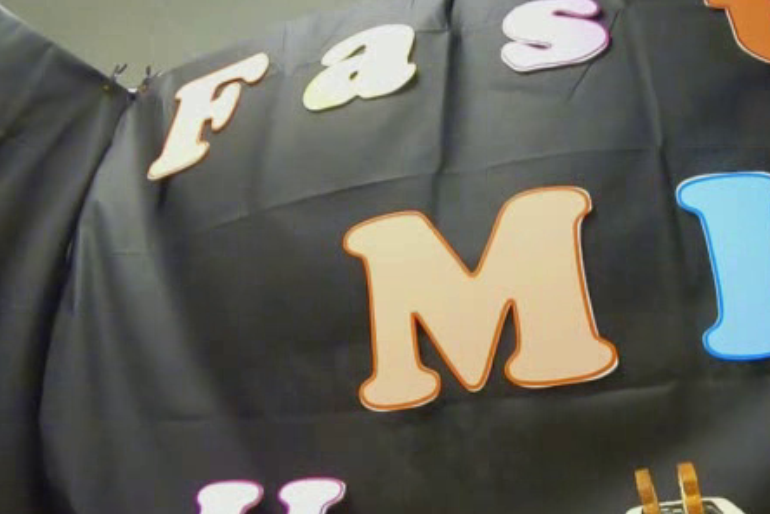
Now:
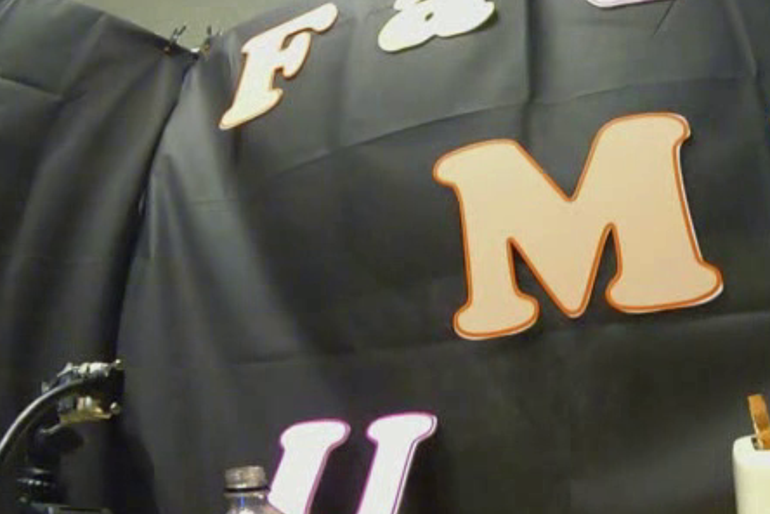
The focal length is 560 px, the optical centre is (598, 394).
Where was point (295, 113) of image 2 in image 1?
[219, 169]
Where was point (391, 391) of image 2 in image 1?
[301, 456]
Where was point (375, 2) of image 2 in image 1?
[305, 55]
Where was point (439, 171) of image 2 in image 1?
[349, 241]
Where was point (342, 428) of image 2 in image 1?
[256, 489]
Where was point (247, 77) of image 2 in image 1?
[177, 126]
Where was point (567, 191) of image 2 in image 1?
[470, 266]
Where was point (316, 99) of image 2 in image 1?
[239, 156]
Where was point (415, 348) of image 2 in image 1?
[323, 415]
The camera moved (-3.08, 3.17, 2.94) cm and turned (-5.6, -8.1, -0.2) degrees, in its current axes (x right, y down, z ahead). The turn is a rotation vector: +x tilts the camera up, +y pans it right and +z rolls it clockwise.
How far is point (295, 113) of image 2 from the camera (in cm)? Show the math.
In image 1: (219, 169)
Lens distortion: too large to triangulate
Depth by eye ≈ 82.5 cm
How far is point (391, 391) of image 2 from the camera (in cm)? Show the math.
In image 1: (301, 456)
Lens distortion: too large to triangulate
Depth by eye ≈ 78.2 cm
